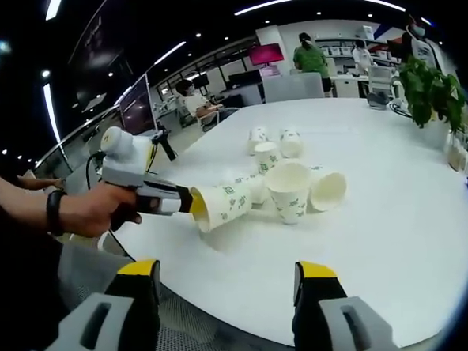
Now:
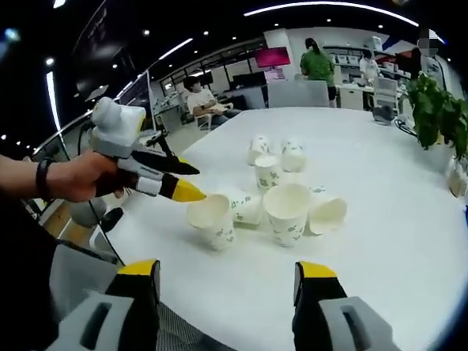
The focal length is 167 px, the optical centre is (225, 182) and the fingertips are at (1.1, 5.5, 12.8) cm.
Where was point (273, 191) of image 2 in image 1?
[273, 170]
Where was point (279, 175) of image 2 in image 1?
[278, 159]
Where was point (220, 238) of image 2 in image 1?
[225, 220]
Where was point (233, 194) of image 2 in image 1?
[235, 180]
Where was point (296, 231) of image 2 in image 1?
[299, 205]
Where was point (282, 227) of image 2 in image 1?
[285, 202]
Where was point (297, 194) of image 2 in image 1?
[297, 171]
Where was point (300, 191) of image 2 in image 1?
[299, 169]
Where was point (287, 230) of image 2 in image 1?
[289, 205]
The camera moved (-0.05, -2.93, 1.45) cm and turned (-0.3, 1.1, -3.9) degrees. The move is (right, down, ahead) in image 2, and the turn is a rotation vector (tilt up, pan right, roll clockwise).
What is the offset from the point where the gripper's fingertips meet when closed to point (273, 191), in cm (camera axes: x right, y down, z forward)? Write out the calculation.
In image 1: (273, 170)
Lens distortion: small
Corrected for the turn = (273, 170) rotated by (0.3, -1.1, 3.9) degrees = (270, 172)
Parallax in y = 172 - 191 = -19 px
Pixels from centre = 172 - 182 = -10 px
Depth = (focal length · move down - pixels from centre · move ahead) / parallax = (167 · (-2.93) - (-10) · 1.45) / (-19) = (-489.31 - (-14.5)) / (-19) = -474.81 / (-19) = 25.0 cm
Right of the camera ≈ 7.3 cm
Down from the camera ≈ 1.4 cm
Offset = (right, down, depth) - fingertips = (7.3, 1.4, 25.0) - (1.1, 5.5, 12.8) = (6.2, -4.1, 12.2) cm
Is that point where the fingertips would close? no
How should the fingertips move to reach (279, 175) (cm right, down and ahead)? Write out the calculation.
In image 1: (278, 159)
Lens distortion: too large to triangulate
Estimated depth ≈ 32.6 cm
Right of the camera ≈ 10.9 cm
Down from the camera ≈ -1.3 cm
Offset = (right, down, depth) - fingertips = (10.9, -1.3, 32.6) - (1.1, 5.5, 12.8) = (9.8, -6.8, 19.8) cm
Is that point where the fingertips would close? no
